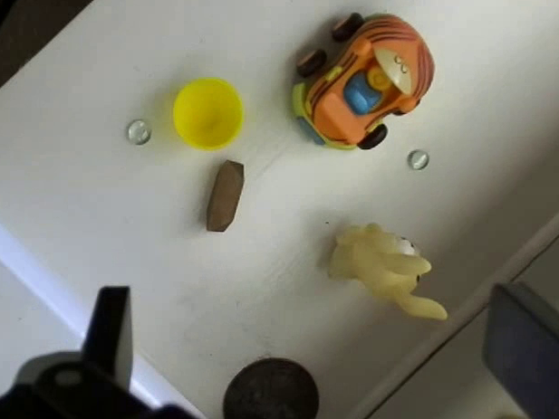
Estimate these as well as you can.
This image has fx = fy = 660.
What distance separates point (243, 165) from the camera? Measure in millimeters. Looks like 593 millimeters.
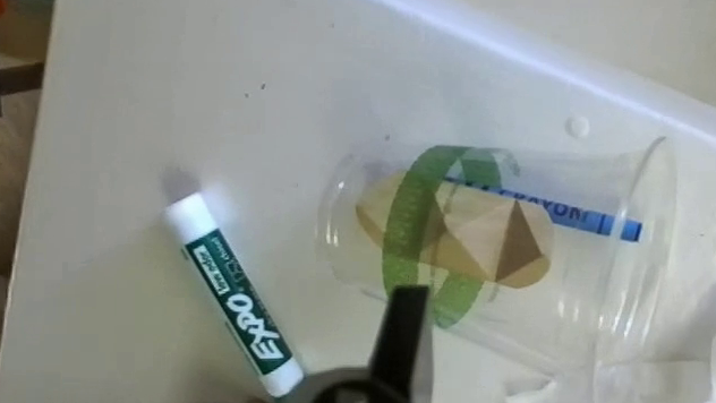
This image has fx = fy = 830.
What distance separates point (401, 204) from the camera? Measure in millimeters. Looks like 277 millimeters.
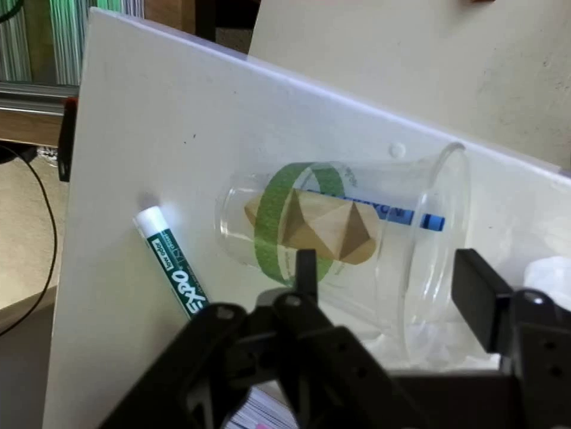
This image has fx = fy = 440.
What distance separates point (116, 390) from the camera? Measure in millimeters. Looks like 365 millimeters.
